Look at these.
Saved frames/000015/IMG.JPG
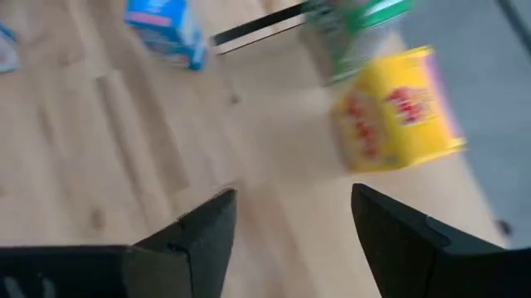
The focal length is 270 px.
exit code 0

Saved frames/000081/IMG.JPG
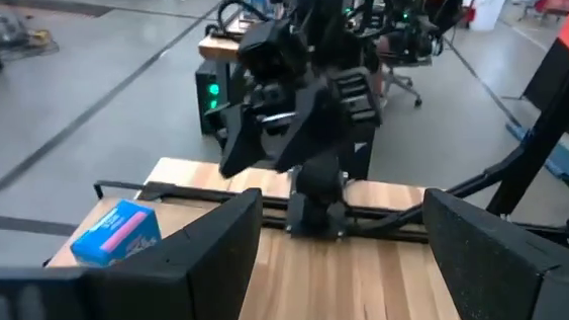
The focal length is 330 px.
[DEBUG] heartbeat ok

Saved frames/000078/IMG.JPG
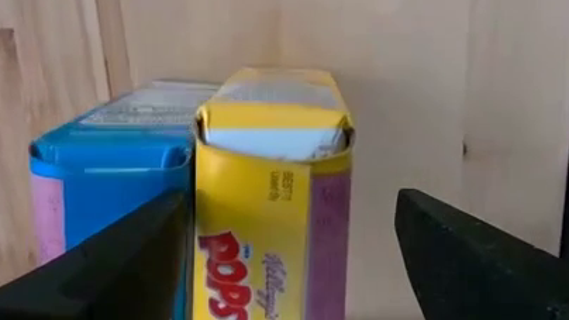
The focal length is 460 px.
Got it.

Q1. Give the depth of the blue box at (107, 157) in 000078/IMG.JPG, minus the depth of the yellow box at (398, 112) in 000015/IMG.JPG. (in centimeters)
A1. -4.7 cm

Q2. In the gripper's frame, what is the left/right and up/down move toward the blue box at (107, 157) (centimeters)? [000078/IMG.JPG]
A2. 4.7 cm left, 1.0 cm up

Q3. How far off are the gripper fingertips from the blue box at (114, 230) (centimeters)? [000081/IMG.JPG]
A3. 30.9 cm

